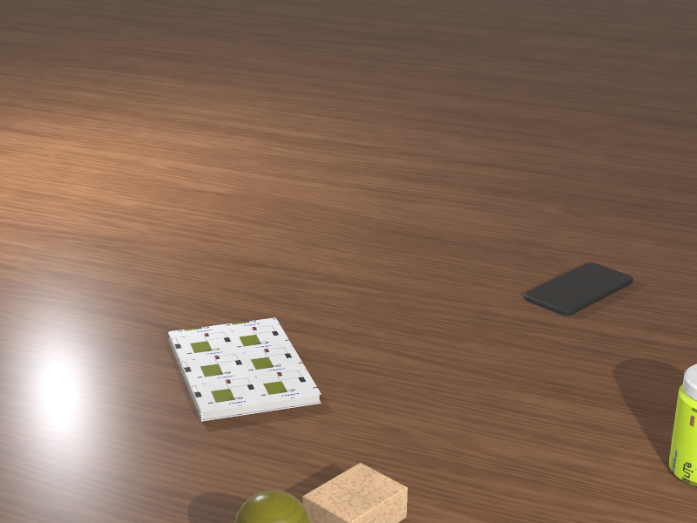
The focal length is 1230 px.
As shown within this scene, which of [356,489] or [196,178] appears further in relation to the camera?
[196,178]

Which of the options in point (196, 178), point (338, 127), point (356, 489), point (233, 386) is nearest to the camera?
point (356, 489)

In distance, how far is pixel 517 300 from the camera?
1551mm

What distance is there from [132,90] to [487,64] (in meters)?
0.752

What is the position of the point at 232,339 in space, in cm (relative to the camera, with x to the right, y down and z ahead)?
(-13.4, 9.0, 141.8)

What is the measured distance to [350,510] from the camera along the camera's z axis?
3.538ft

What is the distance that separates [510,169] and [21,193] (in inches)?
30.42

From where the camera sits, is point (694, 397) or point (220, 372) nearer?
point (694, 397)

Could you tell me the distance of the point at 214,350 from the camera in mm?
1392

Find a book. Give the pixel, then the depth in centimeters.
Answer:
(242,369), 135.4 centimeters

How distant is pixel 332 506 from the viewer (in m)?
1.084

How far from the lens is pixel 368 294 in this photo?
1.562m

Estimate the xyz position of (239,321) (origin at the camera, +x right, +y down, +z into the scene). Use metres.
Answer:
(-0.132, 0.072, 1.488)

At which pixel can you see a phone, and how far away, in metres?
(578, 288), 1.565 metres

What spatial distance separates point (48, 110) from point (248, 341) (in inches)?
40.44

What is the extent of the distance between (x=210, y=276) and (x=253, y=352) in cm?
24.1

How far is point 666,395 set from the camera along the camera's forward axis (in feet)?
4.388

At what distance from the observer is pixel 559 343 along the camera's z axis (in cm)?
144.6

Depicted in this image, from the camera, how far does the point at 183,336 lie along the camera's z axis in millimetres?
1424
